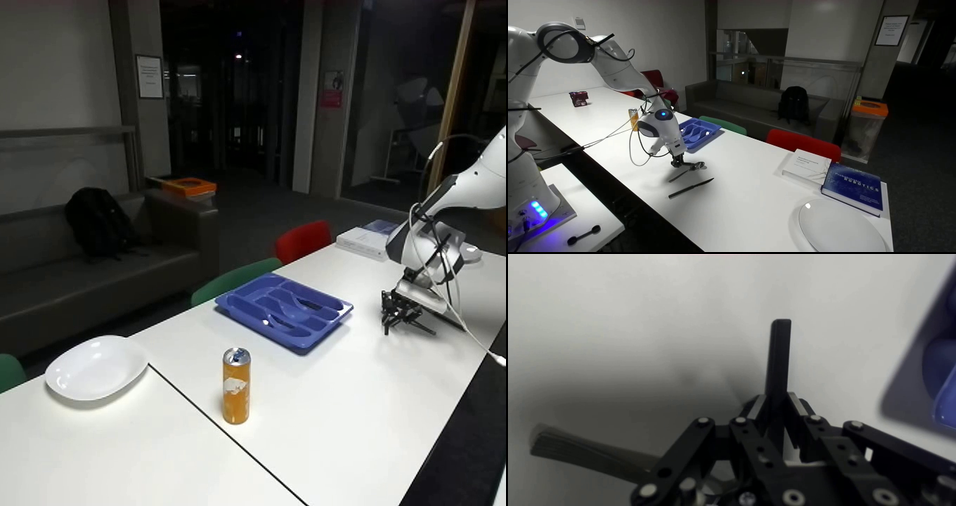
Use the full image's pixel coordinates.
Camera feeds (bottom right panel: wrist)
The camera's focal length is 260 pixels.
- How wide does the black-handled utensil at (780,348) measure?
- Approximately 1.4 cm.
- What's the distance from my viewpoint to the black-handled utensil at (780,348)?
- Approximately 16.3 cm.
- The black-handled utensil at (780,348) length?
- Approximately 5.8 cm.
